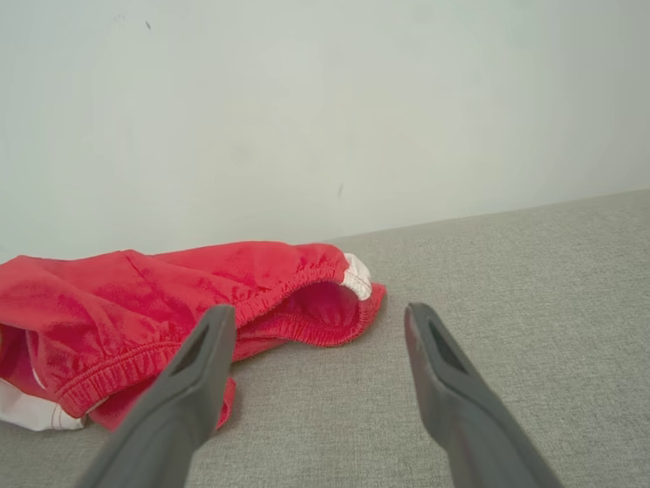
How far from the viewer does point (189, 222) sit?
0.608 m

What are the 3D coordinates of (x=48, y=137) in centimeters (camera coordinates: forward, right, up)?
(57.9, -36.9, 14.1)

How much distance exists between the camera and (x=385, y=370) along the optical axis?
23.1 centimetres

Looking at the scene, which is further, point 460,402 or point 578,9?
point 578,9

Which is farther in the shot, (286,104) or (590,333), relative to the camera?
(286,104)

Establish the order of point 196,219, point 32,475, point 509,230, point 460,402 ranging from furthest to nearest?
1. point 196,219
2. point 509,230
3. point 32,475
4. point 460,402

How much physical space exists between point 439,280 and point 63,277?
240 millimetres

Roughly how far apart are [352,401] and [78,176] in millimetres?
548

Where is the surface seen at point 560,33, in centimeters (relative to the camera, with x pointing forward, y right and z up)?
(46.1, 25.4, 22.6)

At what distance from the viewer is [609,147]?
19.79 inches

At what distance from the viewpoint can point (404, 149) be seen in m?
0.534

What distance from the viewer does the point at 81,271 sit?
260 mm

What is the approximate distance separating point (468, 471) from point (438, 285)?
235 millimetres

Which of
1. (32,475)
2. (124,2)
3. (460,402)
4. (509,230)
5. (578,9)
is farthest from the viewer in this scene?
(124,2)

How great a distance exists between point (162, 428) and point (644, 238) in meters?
0.347

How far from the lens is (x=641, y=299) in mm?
240

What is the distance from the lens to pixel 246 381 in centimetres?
24.8

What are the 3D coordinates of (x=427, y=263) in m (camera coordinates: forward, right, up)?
(0.328, 0.079, -0.016)

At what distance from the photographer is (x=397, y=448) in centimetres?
18.8

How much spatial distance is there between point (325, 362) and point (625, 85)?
47.6cm

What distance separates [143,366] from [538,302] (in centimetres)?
23.0

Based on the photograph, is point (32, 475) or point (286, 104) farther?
point (286, 104)

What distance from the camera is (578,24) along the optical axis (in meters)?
0.456
